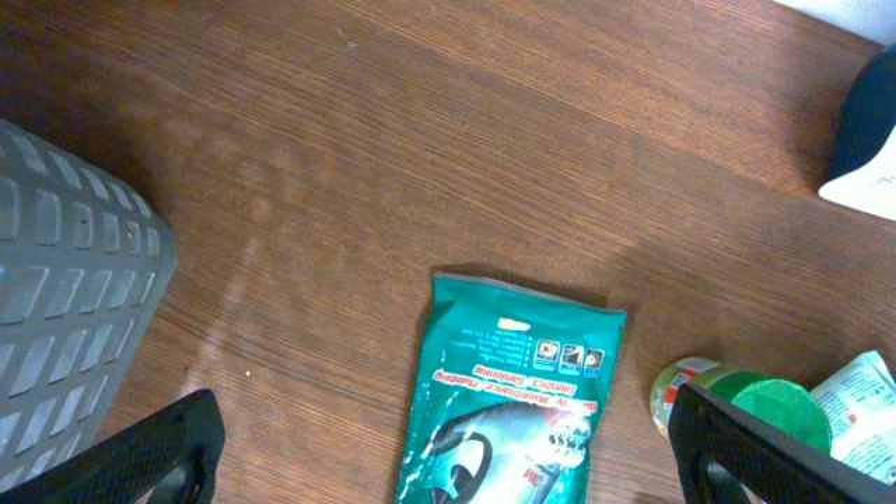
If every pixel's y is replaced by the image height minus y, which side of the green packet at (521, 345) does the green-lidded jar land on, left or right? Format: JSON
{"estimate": "right"}
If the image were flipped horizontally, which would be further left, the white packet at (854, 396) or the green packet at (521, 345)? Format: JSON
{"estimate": "the white packet"}
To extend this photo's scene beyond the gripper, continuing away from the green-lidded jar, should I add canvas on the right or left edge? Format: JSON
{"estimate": "left"}
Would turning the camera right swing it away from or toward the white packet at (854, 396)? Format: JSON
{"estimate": "toward"}
